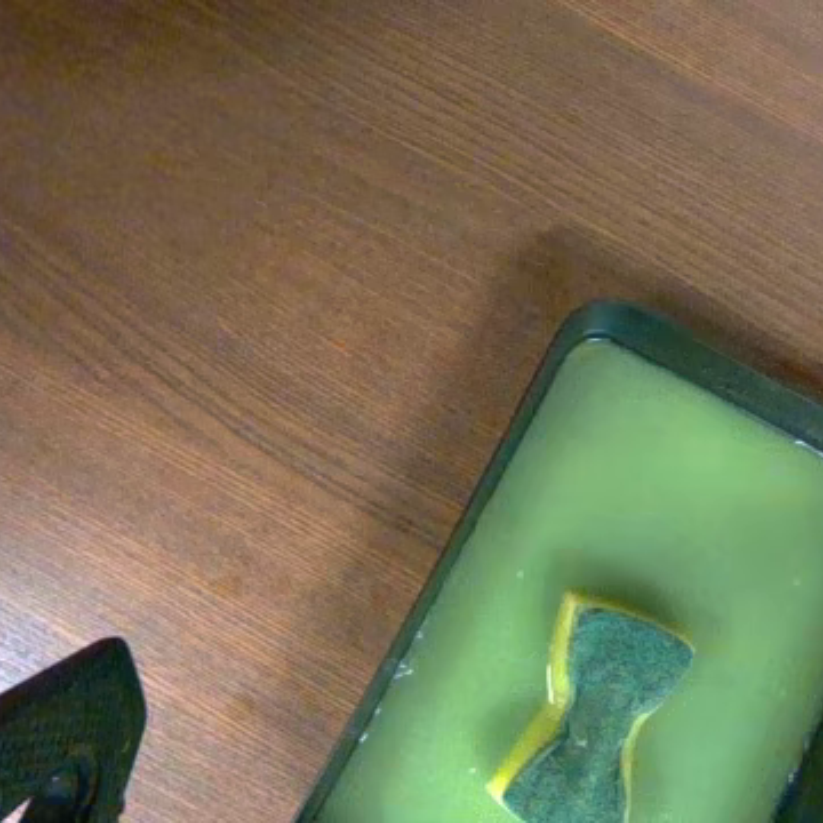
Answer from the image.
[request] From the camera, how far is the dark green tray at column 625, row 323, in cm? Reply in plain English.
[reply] Measured from the camera, the dark green tray at column 625, row 323 is 33 centimetres away.
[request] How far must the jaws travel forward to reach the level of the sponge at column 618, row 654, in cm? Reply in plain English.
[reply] To be level with the sponge at column 618, row 654, the gripper must still advance 16 centimetres.
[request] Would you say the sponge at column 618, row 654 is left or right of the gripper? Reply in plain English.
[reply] Compared with the jaws, the sponge at column 618, row 654 is off to the right.
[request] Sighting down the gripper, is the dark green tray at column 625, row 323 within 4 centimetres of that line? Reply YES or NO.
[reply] NO
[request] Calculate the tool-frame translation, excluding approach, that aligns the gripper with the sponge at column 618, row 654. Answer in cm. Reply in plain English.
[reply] The sideways and vertical offset from the gripper's axis to the sponge at column 618, row 654 is 4 centimetres to the right and 15 centimetres down.
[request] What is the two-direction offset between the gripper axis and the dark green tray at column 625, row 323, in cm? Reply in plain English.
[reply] To line the gripper up with the dark green tray at column 625, row 323 in its own frame, it should move 5 centimetres to the right and 4 centimetres down.
